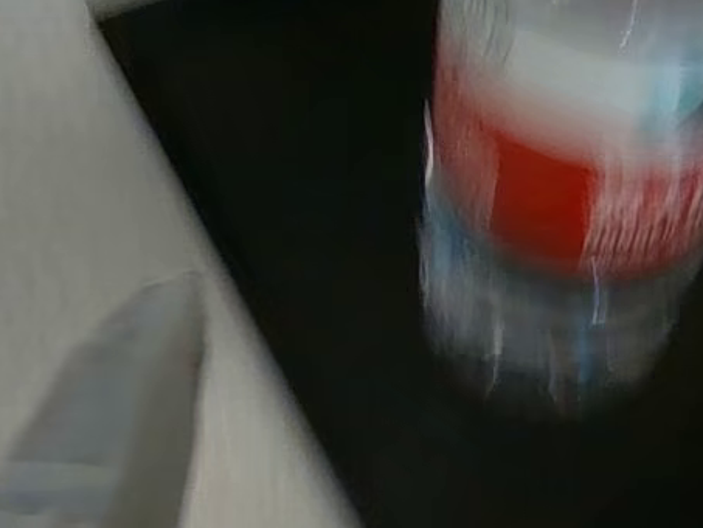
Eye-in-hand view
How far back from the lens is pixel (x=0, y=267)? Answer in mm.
314 mm

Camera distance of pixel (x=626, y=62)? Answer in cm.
18 cm

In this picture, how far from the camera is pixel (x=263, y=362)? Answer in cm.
29 cm

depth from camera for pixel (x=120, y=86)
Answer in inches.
14 in

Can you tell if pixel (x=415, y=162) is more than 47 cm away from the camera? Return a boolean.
false

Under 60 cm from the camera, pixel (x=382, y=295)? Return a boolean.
true

